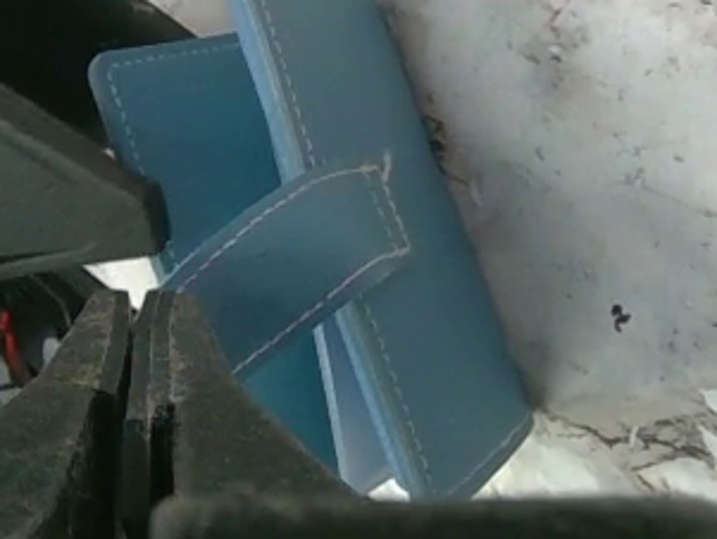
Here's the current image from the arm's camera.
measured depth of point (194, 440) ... 8.9 cm
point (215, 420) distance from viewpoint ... 9.4 cm
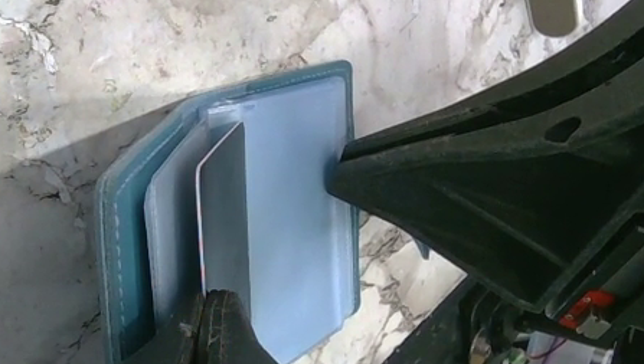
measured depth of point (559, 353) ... 56.2 cm
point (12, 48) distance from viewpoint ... 13.1 cm
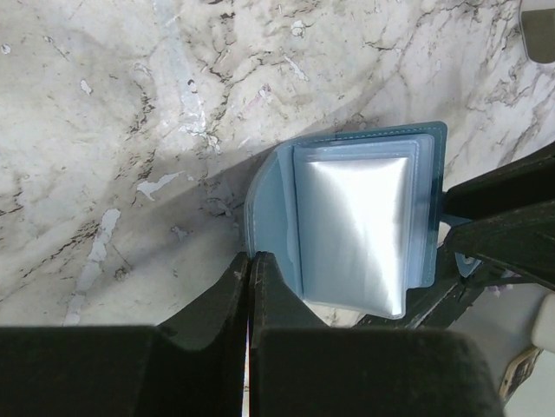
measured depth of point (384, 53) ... 22.0 cm
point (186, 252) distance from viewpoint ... 17.4 cm
